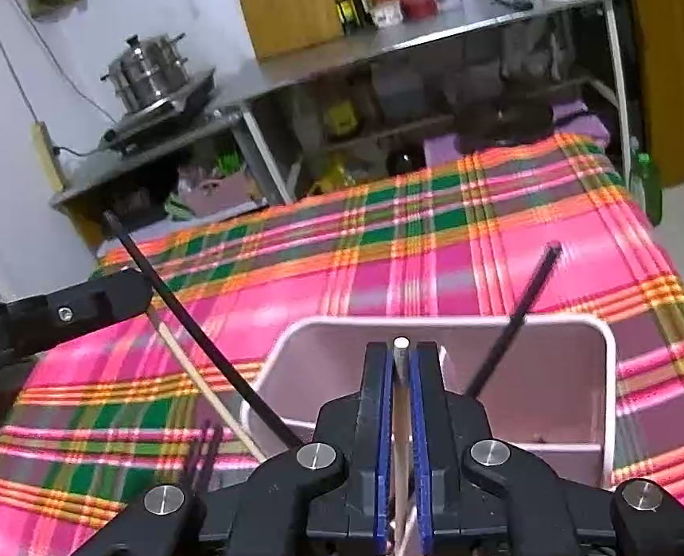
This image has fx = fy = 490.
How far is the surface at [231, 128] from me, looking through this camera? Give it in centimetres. 128.4cm
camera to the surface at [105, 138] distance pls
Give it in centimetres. 129.7cm
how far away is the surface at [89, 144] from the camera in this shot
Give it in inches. 62.1in
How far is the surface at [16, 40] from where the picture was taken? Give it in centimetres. 122.0cm
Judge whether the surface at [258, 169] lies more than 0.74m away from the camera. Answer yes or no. yes
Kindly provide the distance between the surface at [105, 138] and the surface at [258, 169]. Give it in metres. 0.489m
